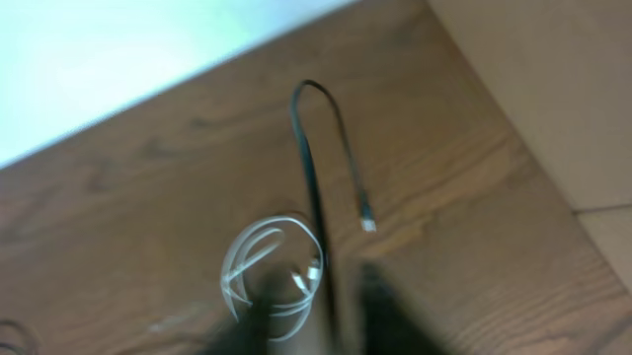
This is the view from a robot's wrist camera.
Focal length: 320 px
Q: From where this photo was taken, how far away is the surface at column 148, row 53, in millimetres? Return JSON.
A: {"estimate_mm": 411}
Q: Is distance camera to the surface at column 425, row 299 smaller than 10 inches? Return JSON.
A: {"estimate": false}
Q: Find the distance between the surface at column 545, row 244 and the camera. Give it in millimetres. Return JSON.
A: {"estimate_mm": 391}
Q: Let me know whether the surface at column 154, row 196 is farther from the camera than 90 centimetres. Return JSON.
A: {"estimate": false}
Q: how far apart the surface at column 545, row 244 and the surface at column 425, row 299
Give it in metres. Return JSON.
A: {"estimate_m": 0.164}
